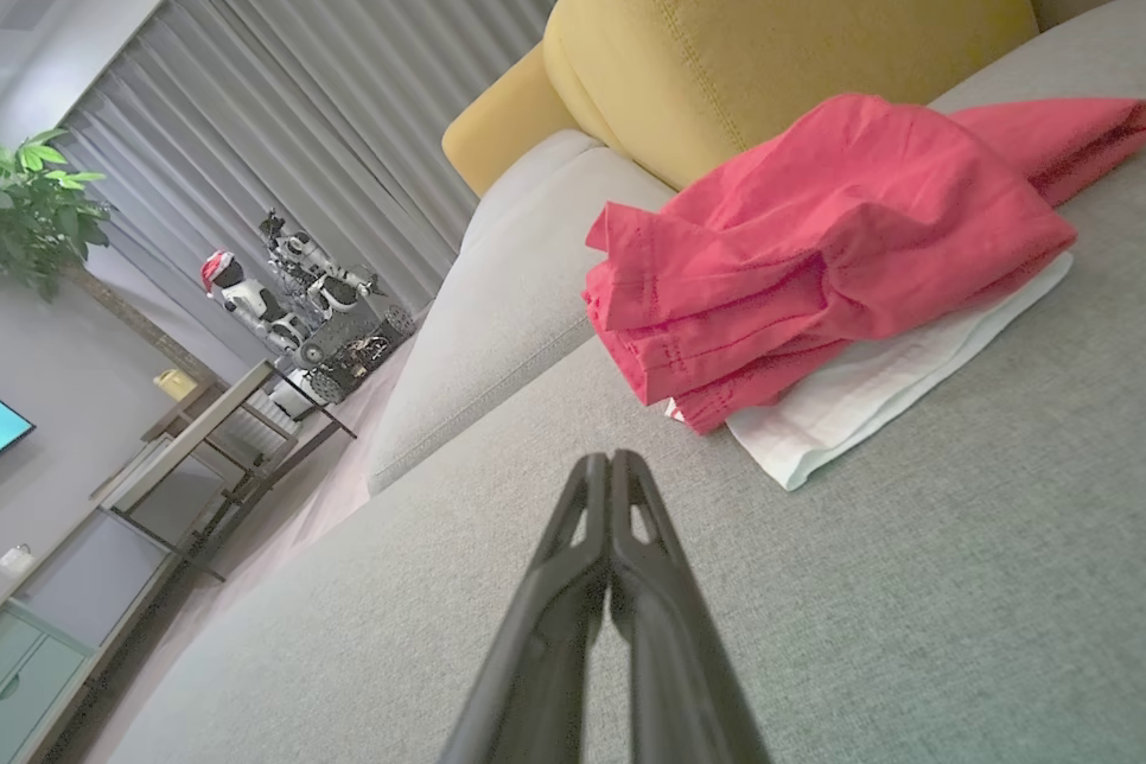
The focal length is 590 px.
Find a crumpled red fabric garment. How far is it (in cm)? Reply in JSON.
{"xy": [829, 236], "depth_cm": 19.5}
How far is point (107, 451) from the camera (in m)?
2.684
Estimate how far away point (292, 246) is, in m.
3.239
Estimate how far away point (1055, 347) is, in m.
0.189
